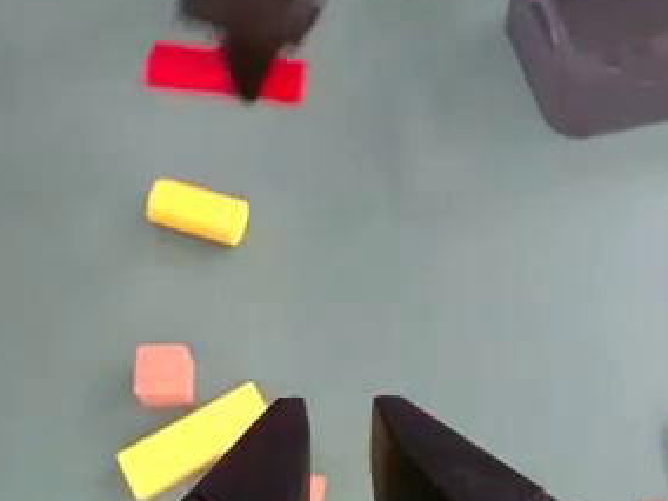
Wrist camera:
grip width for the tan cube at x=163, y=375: 35 mm
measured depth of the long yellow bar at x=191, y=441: 439 mm
